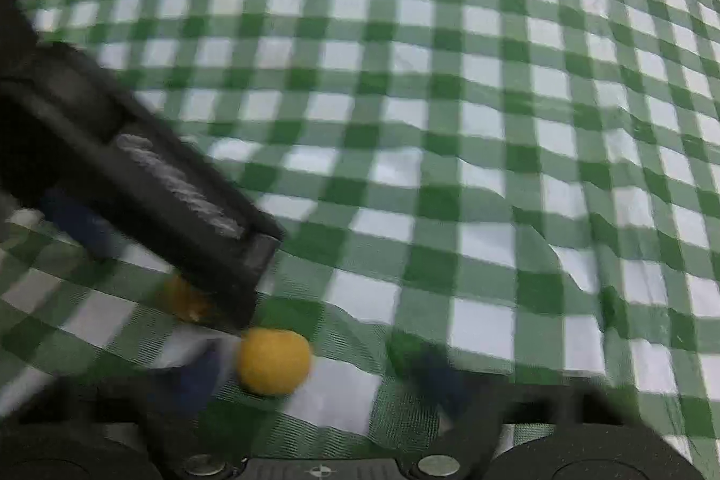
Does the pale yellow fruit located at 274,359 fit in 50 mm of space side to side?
Yes.
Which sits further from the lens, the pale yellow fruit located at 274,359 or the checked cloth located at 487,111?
The checked cloth.
